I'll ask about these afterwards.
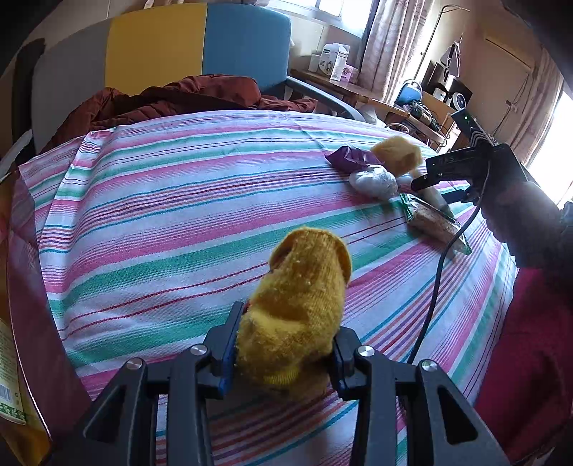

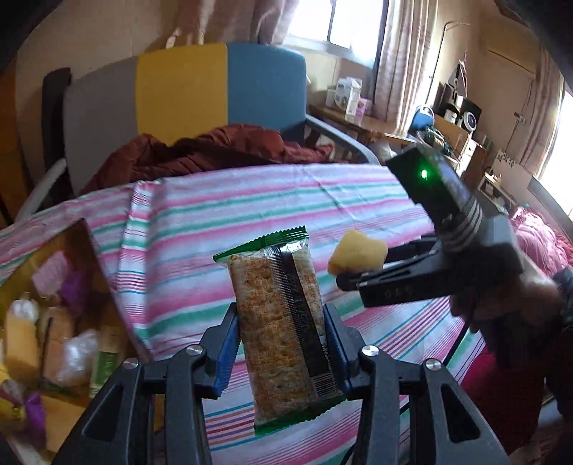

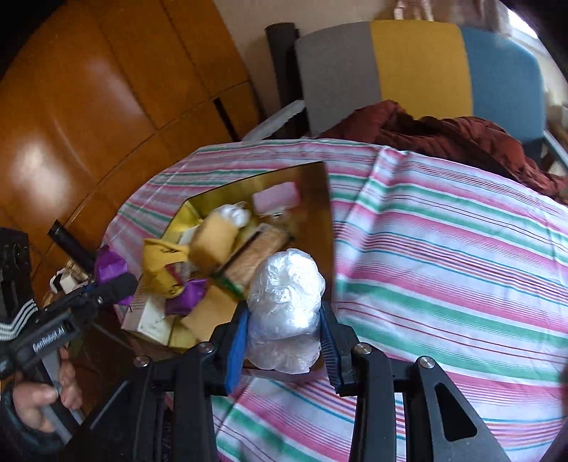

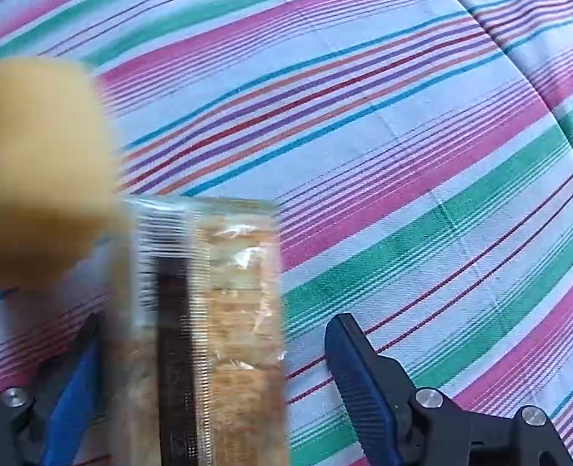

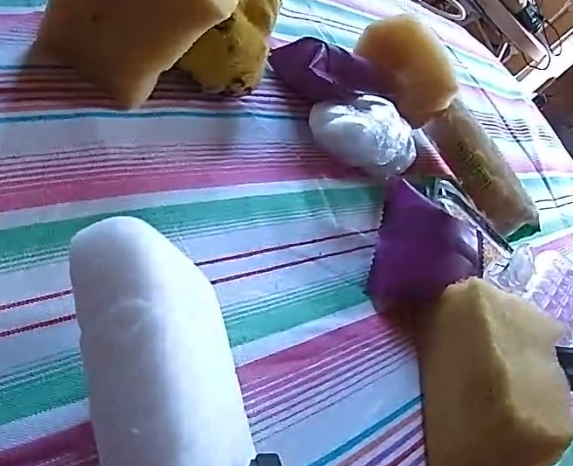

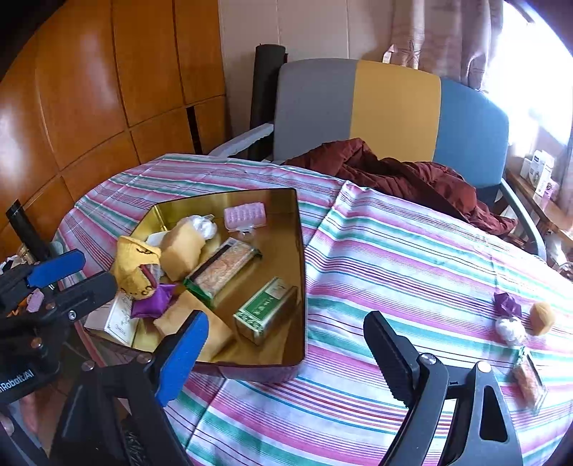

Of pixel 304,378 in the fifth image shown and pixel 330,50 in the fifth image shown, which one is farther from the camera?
pixel 330,50 in the fifth image shown
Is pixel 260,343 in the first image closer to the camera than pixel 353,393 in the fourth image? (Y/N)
Y
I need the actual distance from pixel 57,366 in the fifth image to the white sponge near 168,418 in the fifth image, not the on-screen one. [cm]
6.2 cm
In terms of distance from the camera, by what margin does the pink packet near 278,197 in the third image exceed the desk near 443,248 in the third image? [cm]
10.8 cm
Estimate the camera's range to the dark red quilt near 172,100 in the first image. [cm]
34.0 cm
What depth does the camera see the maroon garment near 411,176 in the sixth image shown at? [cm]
47.8 cm
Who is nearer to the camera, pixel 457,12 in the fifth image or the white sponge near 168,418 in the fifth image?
the white sponge near 168,418 in the fifth image
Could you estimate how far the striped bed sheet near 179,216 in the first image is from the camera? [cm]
15.9 cm
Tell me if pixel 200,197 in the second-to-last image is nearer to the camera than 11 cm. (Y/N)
N
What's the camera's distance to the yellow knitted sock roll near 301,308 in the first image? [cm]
7.9 cm
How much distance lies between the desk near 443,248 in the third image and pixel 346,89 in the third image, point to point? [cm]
85.0 cm
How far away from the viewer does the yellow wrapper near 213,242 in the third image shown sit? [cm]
28.5 cm
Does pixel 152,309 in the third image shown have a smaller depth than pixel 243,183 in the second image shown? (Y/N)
Y
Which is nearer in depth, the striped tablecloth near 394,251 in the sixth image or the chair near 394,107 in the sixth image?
the striped tablecloth
